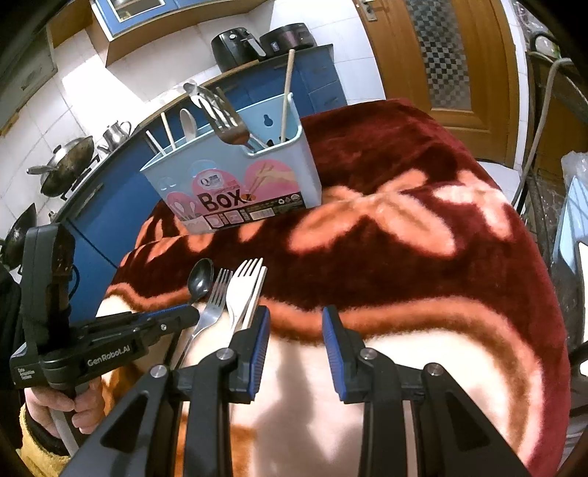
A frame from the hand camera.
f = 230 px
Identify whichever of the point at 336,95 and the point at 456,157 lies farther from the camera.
The point at 336,95.
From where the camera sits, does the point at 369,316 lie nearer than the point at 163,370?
Nope.
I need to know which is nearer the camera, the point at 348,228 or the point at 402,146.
The point at 348,228.
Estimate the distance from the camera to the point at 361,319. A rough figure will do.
0.13 m.
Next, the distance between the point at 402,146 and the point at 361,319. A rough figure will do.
0.22 m.
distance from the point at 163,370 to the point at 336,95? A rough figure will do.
1.58 m.
